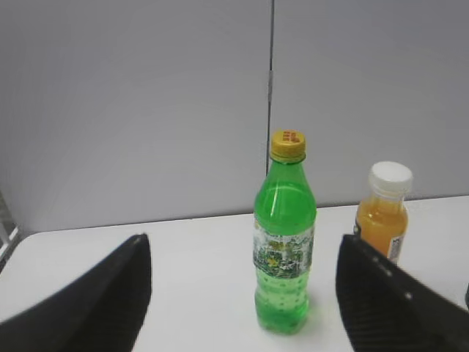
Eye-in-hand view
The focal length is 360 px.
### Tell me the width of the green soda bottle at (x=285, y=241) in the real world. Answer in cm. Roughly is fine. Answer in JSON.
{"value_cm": 6}

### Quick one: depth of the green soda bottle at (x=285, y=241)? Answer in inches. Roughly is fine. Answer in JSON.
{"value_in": 14}

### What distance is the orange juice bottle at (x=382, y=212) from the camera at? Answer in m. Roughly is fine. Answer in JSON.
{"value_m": 0.38}

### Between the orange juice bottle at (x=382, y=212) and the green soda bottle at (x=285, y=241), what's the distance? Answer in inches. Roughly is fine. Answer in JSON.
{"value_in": 5}

